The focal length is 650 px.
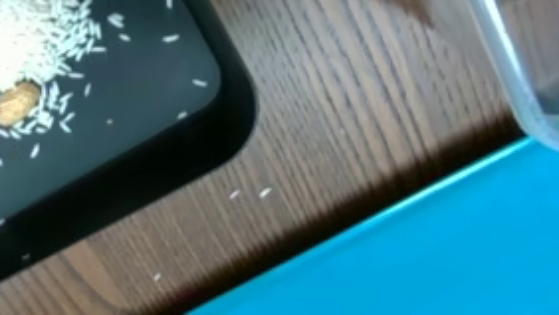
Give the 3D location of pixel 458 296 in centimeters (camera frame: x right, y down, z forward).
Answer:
(8.6, 6.8, 33.3)

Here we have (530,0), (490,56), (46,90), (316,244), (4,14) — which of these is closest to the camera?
(490,56)

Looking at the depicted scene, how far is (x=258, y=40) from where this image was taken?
27.0cm

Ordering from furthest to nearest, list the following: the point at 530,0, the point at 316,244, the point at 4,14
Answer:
the point at 316,244 → the point at 530,0 → the point at 4,14

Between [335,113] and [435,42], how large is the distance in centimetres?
4.8

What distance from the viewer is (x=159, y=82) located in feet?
0.88

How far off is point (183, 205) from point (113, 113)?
0.05 metres

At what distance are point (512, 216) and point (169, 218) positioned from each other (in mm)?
158

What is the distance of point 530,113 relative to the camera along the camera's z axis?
0.19 metres

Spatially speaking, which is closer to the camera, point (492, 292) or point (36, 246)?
point (36, 246)

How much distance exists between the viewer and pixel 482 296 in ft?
1.10

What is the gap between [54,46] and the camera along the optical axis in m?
0.25

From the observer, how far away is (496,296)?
0.34 metres

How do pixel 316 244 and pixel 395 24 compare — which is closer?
pixel 395 24

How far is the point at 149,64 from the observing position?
0.26 metres

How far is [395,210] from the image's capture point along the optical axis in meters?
0.30

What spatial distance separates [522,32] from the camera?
11.23 inches

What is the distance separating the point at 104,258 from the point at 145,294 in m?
0.03

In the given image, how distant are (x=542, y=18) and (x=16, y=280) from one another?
256mm

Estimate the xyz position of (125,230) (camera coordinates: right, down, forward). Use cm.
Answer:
(-7.2, 3.4, 29.3)

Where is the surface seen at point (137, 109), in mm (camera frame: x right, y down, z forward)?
(-61, -20, 270)

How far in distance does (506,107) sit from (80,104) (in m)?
0.18

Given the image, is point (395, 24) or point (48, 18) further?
point (395, 24)
